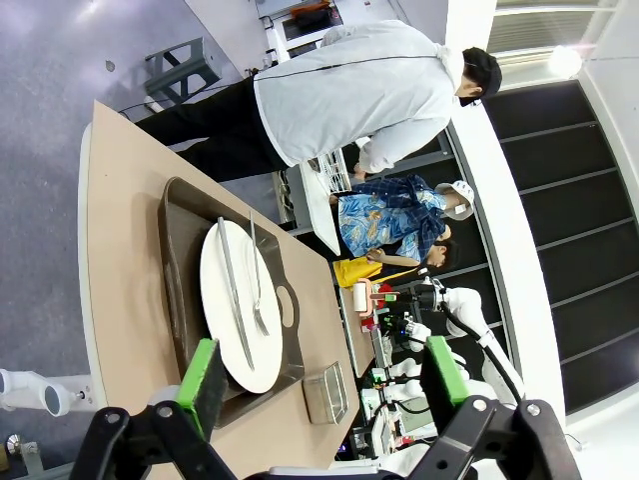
Depth of the surface at (575,423) from the viewer? I need it in millimetres. Roughly is fine. Just the number.
3458

I'd like to know how much farther the surface at (356,123) is than the surface at (97,352) from where the camera is. I need it in millimetres. Roughly is fine. Just the number.
833

Relative to the camera, is the surface at (529,371) nearer than the surface at (30,234)? True or false?
false

The surface at (57,153) from the surface at (30,234), distance? I need it in millimetres. Roughly is fine. Just the number.
375

How far away does the surface at (57,153) sit from the point where this was shot? I need it in millimetres. Roughly is fine. Just the number.
1144

how far away is the surface at (403,454) from the camera in this shot
I need it in millimetres. Roughly is fine. Just the number.
1083

